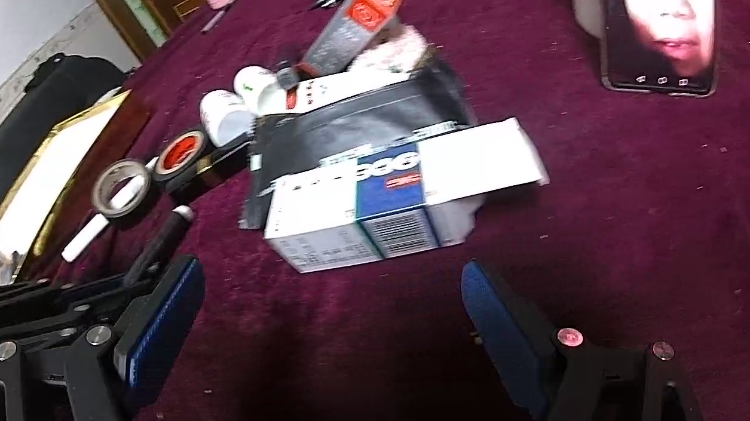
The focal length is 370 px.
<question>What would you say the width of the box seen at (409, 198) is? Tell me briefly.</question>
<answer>Looks like 4.6 cm.</answer>
